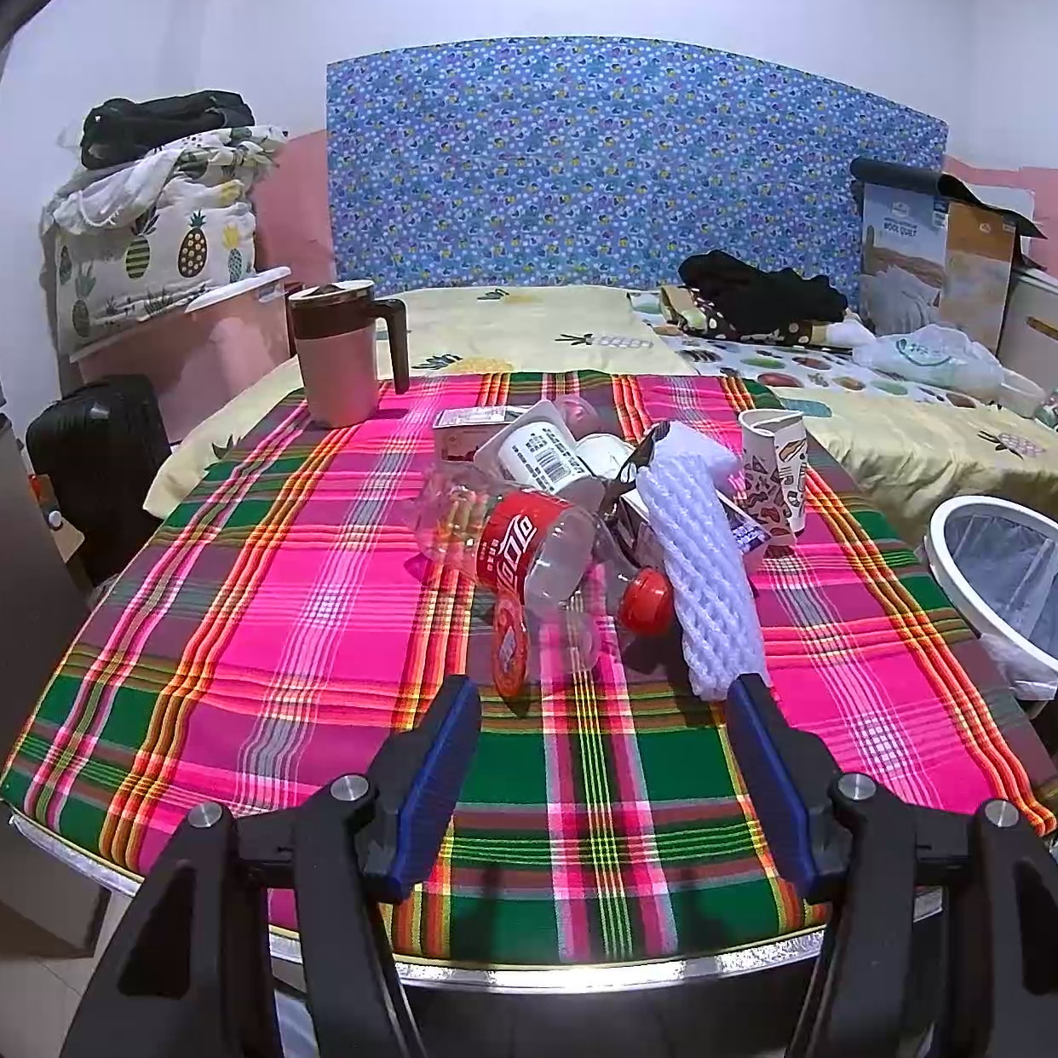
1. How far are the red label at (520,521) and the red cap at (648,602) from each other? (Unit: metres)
0.070 metres.
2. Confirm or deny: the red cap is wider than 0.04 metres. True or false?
False.
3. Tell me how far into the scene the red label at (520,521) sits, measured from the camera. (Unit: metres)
0.243 metres.
